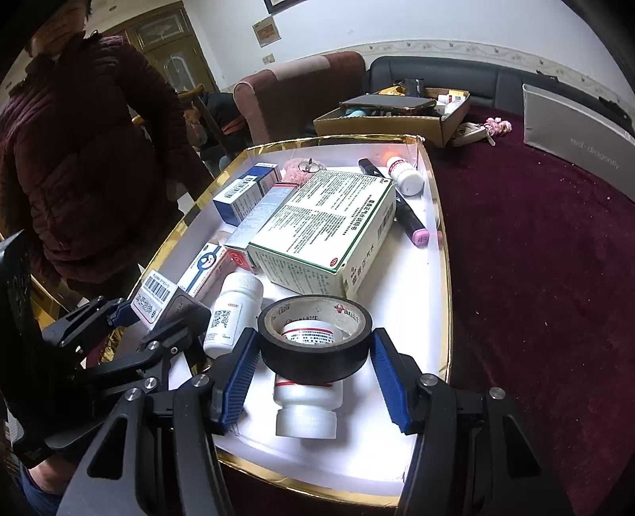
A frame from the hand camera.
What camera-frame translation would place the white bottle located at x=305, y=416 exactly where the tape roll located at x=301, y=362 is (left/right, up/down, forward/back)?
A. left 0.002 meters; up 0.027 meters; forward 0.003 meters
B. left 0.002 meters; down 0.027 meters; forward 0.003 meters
A
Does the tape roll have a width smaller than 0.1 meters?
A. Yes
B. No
A
